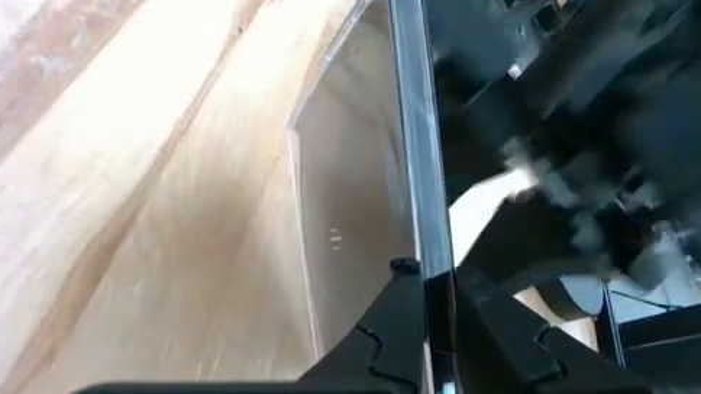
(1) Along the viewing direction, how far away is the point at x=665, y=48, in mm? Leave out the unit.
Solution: 154
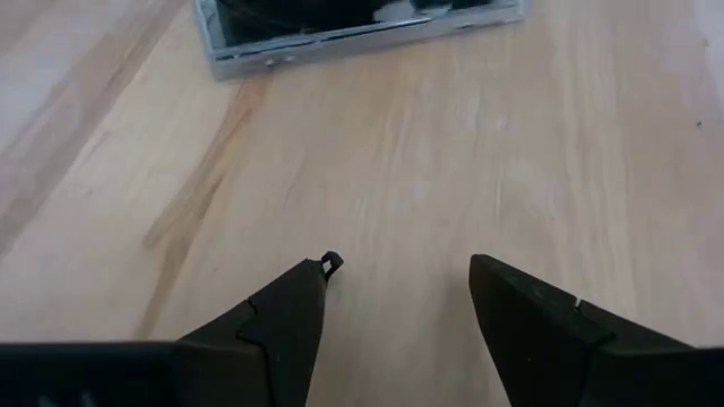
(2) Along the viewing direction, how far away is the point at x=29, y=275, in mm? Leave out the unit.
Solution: 101
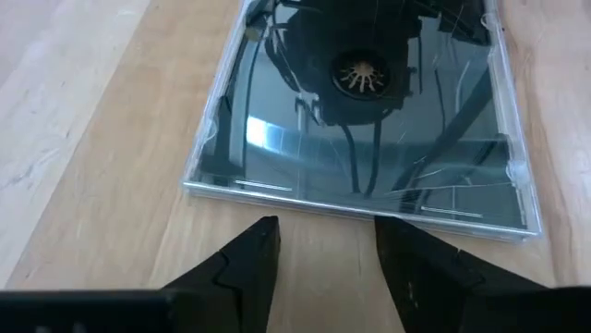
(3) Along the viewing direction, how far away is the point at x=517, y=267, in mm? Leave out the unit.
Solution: 90
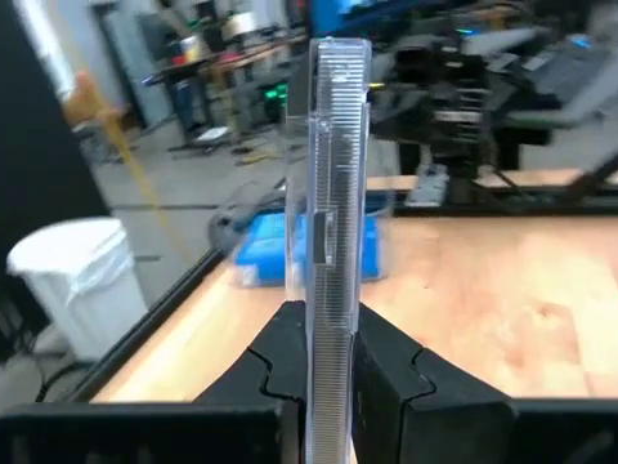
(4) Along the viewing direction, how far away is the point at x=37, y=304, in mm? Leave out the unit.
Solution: 2044
